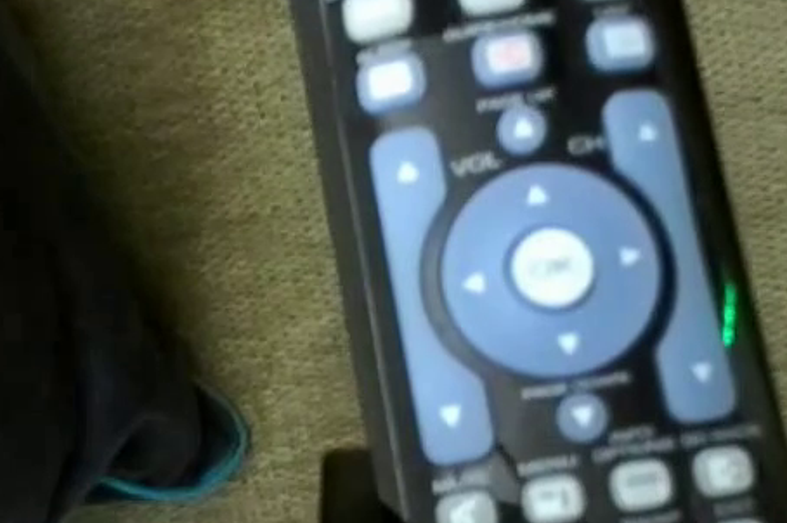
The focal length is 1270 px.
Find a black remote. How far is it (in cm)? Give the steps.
Location: (548, 305)
Endpoints: (348, 311), (731, 222)
Span in the image = √((731 - 348)² + (311 - 222)²) = 393 px
Real span ≈ 4.7 cm
Depth = focal length · real span / span in the image = 1270 · 4.7 / 393 = 15.2 cm
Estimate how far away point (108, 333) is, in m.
0.330
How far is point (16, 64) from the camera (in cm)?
31.5
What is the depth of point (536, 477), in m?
0.149
